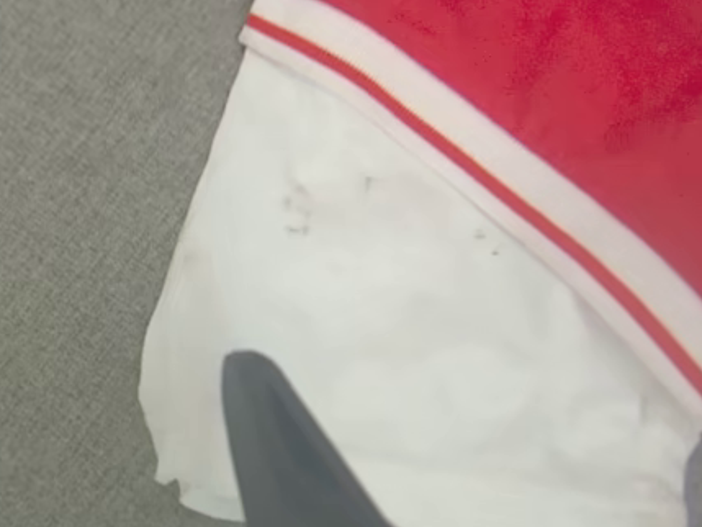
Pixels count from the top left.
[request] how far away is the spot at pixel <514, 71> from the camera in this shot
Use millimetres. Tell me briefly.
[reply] The depth of the spot at pixel <514, 71> is 229 mm.
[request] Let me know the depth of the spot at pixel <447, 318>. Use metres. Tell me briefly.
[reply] The distance from the camera to the spot at pixel <447, 318> is 0.222 m.
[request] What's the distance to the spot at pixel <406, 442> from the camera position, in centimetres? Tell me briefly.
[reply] The spot at pixel <406, 442> sits 21.1 cm from the camera.
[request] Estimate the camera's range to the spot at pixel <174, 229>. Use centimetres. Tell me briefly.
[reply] The distance from the camera to the spot at pixel <174, 229> is 21.4 cm.
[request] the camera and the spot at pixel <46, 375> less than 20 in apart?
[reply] yes
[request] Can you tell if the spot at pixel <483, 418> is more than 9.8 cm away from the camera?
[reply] yes
